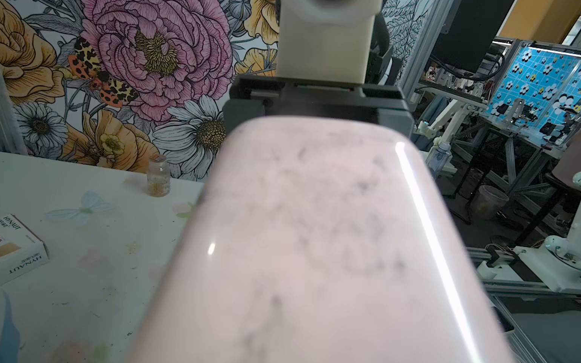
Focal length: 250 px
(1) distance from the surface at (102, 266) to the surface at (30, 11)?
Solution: approx. 559 mm
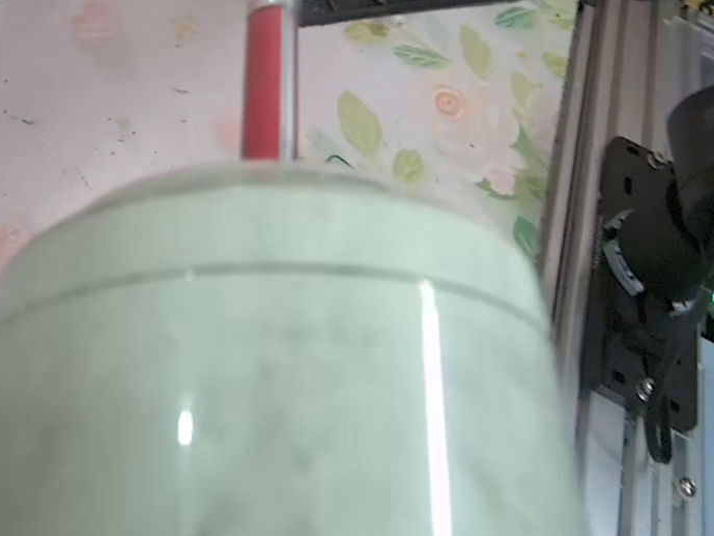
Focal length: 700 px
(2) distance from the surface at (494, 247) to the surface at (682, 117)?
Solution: approx. 390 mm
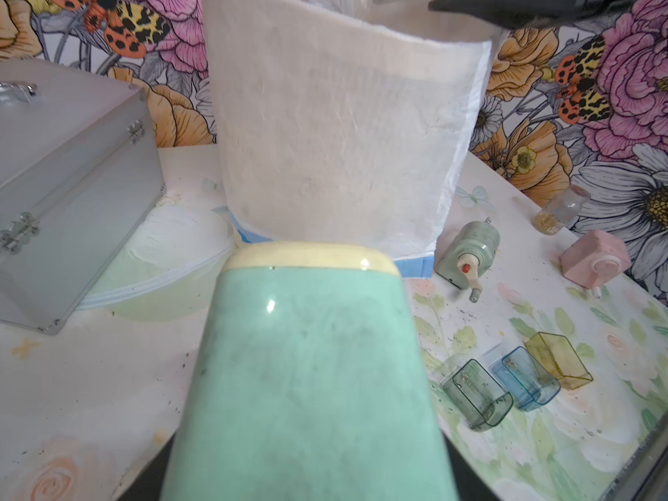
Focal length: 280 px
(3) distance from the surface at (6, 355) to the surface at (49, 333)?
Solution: approx. 38 mm
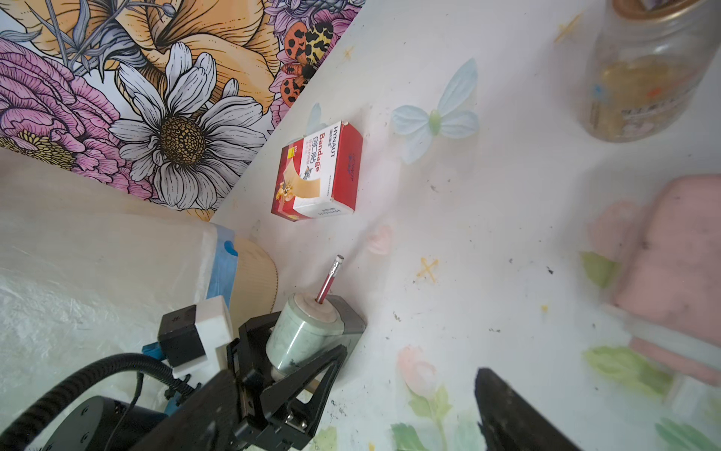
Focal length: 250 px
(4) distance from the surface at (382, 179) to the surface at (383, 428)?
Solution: approx. 250 mm
